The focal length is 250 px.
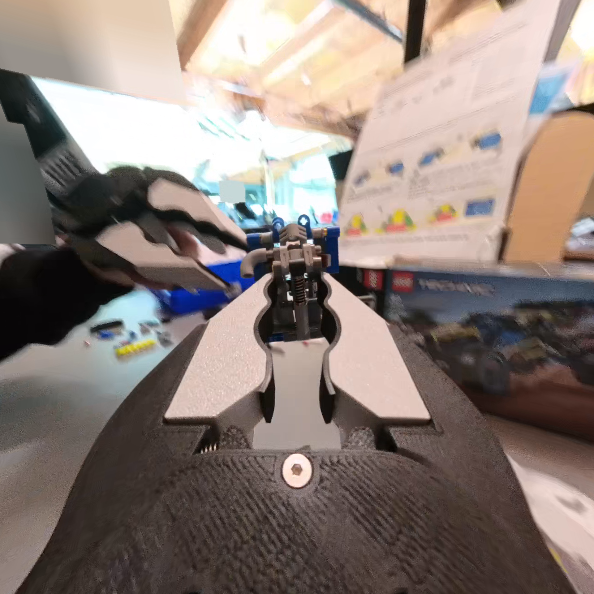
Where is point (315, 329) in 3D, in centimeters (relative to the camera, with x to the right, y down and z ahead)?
(1.1, 1.9, 14.3)

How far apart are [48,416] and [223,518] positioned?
0.352 metres

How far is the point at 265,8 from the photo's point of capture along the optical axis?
327.3 centimetres

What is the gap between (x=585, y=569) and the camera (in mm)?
135

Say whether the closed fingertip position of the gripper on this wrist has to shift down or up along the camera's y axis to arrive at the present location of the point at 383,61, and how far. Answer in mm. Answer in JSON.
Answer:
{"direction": "up", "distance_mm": 3865}

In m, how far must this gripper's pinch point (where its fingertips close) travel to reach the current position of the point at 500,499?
0.124

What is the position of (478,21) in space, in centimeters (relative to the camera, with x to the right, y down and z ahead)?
(254.6, -385.5, 349.1)

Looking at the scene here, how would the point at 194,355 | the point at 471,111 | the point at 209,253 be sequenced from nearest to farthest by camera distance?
the point at 194,355
the point at 471,111
the point at 209,253

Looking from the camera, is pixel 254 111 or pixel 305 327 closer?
pixel 305 327

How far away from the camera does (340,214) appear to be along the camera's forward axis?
512 millimetres

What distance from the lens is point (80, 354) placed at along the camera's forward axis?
394 millimetres

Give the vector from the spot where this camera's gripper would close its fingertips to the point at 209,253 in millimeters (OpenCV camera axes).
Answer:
(-237, -103, 520)

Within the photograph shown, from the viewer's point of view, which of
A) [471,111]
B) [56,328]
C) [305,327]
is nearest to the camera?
[305,327]

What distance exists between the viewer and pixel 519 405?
23.3 centimetres

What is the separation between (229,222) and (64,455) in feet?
0.842

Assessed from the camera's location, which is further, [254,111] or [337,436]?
[254,111]

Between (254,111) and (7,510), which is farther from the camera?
(254,111)

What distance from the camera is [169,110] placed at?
4.645 metres

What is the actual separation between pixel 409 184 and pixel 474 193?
10.5 cm

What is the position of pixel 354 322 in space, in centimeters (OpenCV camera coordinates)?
(2.2, 1.0, 9.5)

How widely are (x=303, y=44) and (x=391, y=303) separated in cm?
508.7

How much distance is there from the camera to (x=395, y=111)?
48.5cm

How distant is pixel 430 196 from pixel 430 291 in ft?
0.687

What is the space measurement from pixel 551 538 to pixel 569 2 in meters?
0.597

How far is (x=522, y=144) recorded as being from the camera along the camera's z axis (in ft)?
1.002

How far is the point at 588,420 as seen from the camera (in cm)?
21.0

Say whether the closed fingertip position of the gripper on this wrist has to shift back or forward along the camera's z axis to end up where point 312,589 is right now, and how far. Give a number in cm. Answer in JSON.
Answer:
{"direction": "back", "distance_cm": 11.6}
